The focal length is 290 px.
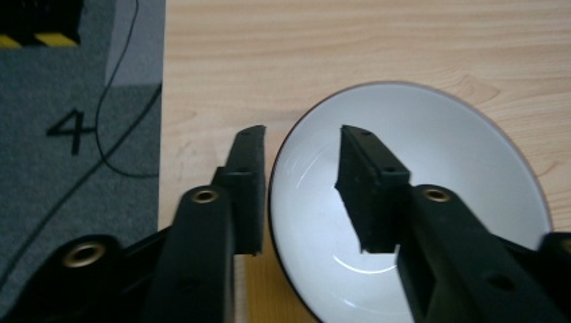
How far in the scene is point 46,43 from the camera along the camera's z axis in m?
0.984

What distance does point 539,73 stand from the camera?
0.233m

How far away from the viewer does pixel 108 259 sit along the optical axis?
0.199 ft

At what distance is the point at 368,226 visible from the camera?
85 mm

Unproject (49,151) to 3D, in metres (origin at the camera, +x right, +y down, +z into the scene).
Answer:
(-0.693, -0.028, 0.852)

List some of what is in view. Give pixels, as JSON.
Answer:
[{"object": "bowl", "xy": [473, 170]}]

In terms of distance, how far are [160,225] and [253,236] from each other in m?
0.113

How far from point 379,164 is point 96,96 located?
1066 mm

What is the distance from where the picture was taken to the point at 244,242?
87 millimetres

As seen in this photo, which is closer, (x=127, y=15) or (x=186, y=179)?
(x=186, y=179)

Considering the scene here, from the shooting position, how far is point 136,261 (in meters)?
0.068

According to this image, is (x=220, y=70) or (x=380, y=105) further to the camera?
(x=220, y=70)

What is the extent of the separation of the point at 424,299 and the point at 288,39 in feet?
0.691

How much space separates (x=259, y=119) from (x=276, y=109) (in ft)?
0.048

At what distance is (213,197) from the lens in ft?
0.247

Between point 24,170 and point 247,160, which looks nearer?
point 247,160

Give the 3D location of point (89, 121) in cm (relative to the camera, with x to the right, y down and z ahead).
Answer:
(-59.8, -12.0, 88.9)

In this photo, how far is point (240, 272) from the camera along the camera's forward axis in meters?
0.166
